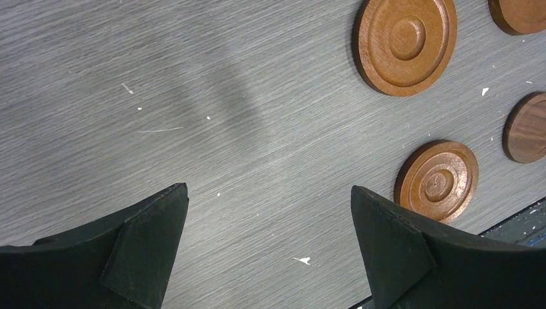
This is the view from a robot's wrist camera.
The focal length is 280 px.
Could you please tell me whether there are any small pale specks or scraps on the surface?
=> Yes, a few small pale specks and scraps are scattered on it.
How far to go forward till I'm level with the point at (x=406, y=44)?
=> about 0.171 metres
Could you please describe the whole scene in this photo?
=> Four round brown pieces lie on a grey surface towards the right side of the view, two of them cut off by the edge of the photo. Two black gripper fingers reach in from the bottom left and bottom right, with empty space between them. Part of a dark object shows in the lower right corner.
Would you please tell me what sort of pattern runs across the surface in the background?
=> It has fine, streaky lines that look like wood grain.
